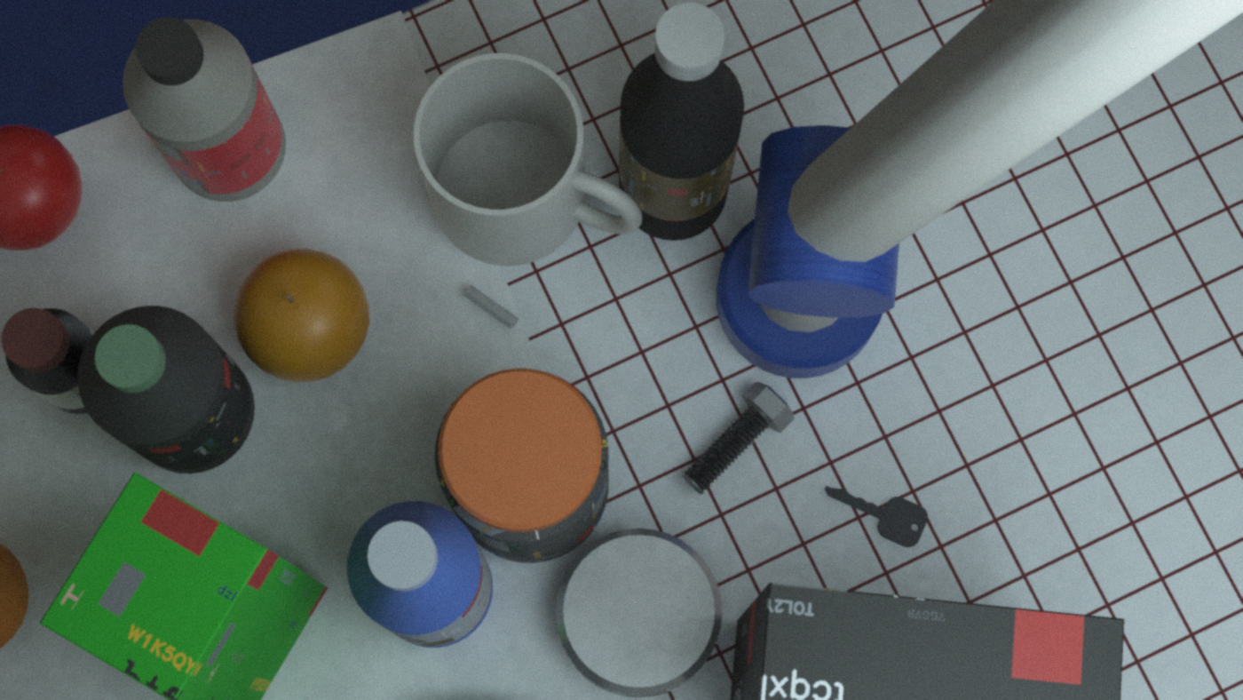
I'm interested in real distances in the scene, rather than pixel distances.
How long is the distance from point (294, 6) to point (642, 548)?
1169 mm

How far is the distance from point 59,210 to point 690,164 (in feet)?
1.12

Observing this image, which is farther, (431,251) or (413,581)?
(431,251)

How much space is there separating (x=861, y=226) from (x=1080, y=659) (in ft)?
0.66

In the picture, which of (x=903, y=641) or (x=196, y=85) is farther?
(x=196, y=85)

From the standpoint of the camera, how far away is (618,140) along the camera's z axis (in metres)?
1.09

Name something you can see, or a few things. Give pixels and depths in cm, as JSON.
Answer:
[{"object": "key", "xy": [889, 516], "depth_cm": 104.3}]

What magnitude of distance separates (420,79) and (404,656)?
1.043 ft

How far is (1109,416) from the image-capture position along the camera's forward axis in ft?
3.47

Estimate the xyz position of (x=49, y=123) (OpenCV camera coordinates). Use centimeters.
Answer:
(-58.1, -22.9, 199.8)

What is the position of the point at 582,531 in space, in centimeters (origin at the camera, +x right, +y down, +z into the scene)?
(-1.9, 9.2, 99.3)

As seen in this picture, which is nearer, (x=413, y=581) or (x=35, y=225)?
(x=413, y=581)

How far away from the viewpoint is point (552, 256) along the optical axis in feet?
3.53

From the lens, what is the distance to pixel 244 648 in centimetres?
91.5

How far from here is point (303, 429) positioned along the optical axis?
41.47 inches

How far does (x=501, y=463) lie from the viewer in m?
0.92

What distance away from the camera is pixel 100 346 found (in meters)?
0.92

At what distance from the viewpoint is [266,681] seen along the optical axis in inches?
39.81
